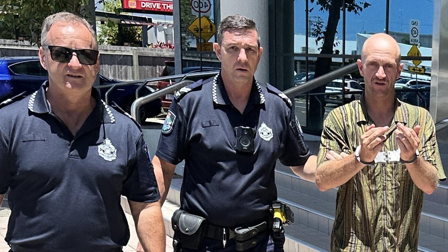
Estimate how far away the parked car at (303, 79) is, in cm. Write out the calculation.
Endpoints: (294, 81), (314, 73)
Actual size ≈ 40.6 cm
Size in pixels = √((314 − 294)² + (81 − 73)²) = 22 px
Focal length ≈ 570 px
Depth = focal length × actual size / size in pixels = 570 × 40.6 / 22 = 1051.9 cm
